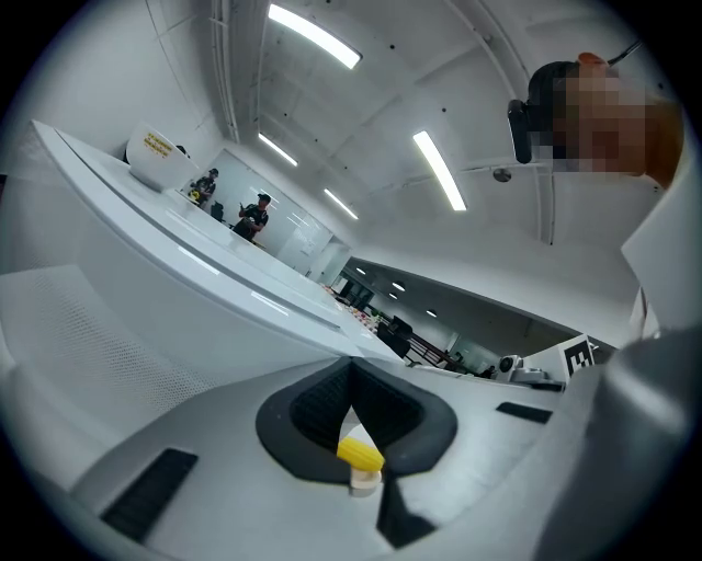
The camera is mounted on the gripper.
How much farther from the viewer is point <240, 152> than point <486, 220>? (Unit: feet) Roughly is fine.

3 feet.

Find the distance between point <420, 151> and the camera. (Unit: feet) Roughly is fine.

8 feet.

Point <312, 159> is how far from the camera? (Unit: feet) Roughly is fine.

14 feet.

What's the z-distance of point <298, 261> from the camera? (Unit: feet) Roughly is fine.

17 feet.

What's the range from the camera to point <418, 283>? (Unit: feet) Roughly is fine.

19 feet.

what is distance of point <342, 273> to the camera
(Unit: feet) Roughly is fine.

18 feet.

